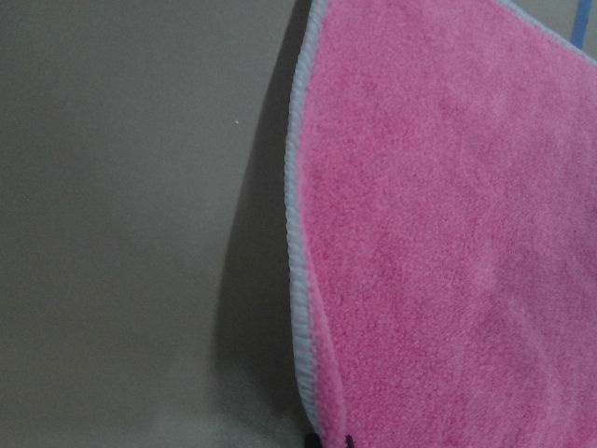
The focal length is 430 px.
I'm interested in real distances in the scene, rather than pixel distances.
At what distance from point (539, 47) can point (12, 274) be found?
0.260m

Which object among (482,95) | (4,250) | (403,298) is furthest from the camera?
(482,95)

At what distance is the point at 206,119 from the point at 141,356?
8.8 cm

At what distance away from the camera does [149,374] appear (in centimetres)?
15.0

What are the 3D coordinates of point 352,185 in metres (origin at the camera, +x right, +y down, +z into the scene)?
(0.023, -0.017, 0.183)

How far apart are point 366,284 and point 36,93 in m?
0.139

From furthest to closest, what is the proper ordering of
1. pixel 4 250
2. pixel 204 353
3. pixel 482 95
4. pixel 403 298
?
pixel 482 95
pixel 403 298
pixel 204 353
pixel 4 250

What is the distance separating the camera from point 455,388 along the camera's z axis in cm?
19.9

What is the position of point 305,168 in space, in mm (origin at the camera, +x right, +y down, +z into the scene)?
(3, -23, 175)

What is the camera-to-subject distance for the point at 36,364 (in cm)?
13.8

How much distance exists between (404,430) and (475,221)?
10.1 centimetres

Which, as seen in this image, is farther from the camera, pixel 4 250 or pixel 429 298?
pixel 429 298

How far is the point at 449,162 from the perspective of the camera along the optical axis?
0.203 meters

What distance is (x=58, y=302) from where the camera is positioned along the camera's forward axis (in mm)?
141

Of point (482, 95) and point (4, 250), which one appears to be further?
point (482, 95)

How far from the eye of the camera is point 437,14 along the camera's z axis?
0.665ft

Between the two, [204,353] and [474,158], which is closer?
[204,353]

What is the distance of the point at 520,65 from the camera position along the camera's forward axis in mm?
222

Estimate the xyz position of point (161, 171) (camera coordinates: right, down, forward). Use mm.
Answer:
(-49, -19, 155)

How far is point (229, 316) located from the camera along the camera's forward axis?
0.162 metres

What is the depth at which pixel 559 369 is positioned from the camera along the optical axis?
224mm

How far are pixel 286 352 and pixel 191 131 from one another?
9.2 cm
